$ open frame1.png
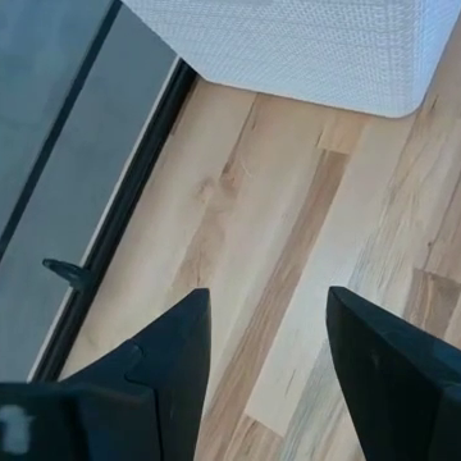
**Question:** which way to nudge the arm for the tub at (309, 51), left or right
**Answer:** It's right for the tub at (309, 51).

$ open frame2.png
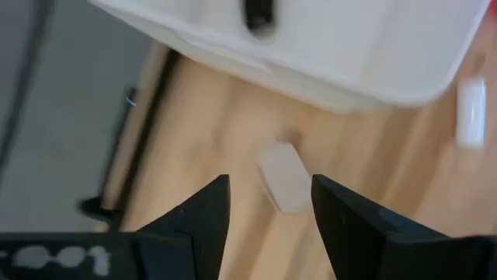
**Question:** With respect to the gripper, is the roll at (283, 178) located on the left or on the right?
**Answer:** Looks like right.

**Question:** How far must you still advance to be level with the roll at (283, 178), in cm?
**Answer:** Roughly 23.4 centimetres.

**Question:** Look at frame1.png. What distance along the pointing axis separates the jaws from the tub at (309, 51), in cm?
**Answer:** Around 27.3 centimetres to go.

